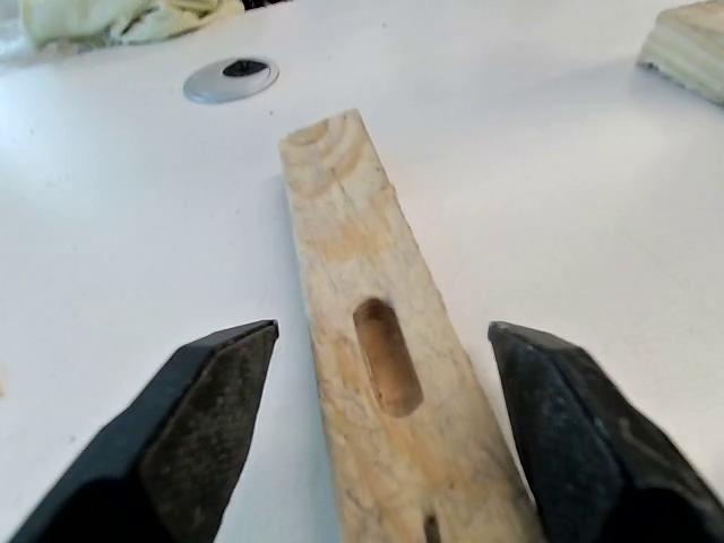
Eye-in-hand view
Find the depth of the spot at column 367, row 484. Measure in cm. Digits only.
7.3
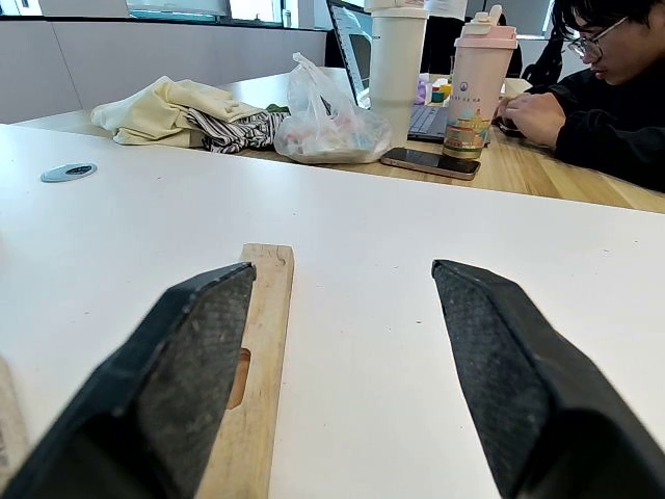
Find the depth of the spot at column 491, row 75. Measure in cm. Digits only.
45.8
